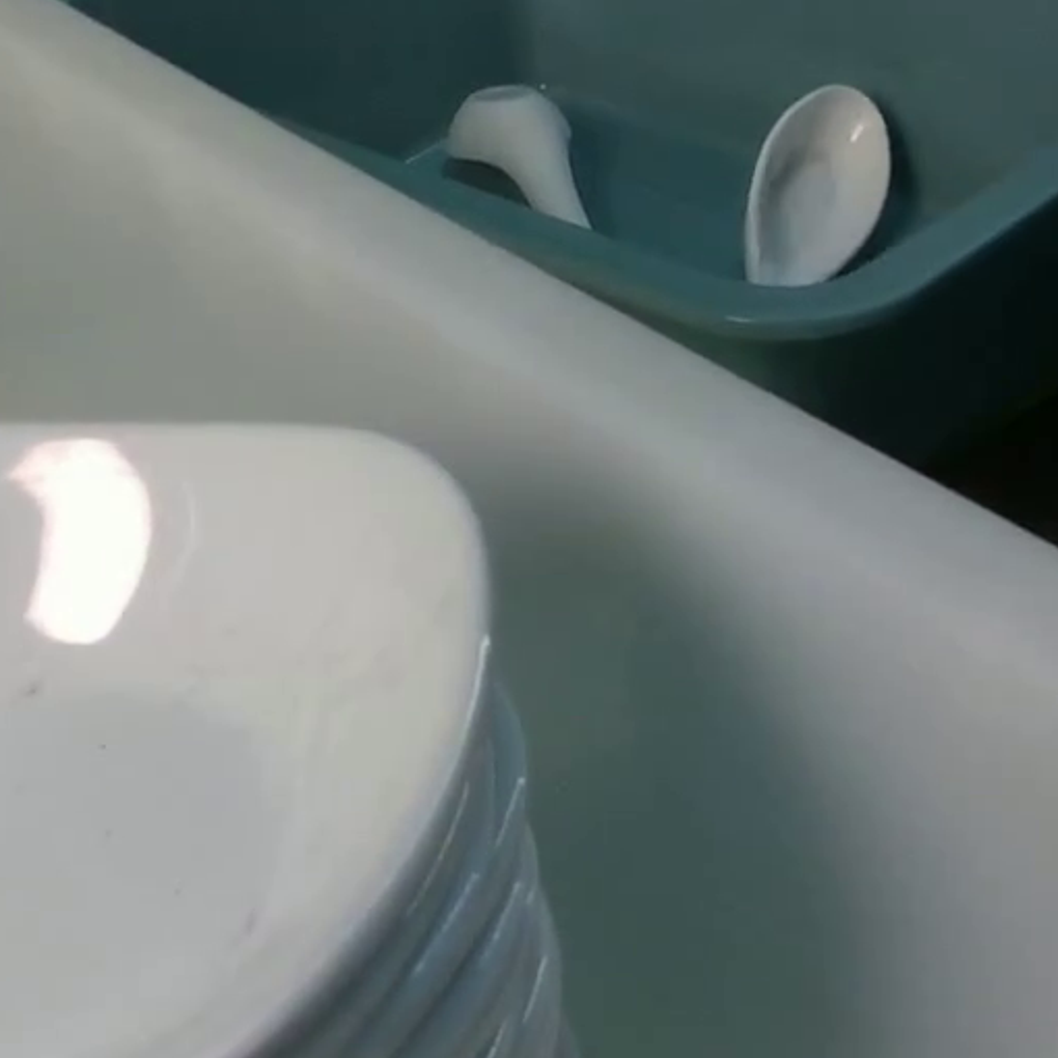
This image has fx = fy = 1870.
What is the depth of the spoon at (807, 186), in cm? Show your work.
Actual size ≈ 4.0 cm
Edge pixels: (753, 173), (882, 205)
Size in the image = √((882 - 753)² + (205 - 173)²) = 133 px
Distance = focal length · actual size / size in the image = 1870 · 4.0 / 133 = 56.2 cm
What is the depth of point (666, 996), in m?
0.315
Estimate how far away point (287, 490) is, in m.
0.236
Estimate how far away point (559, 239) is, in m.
0.412
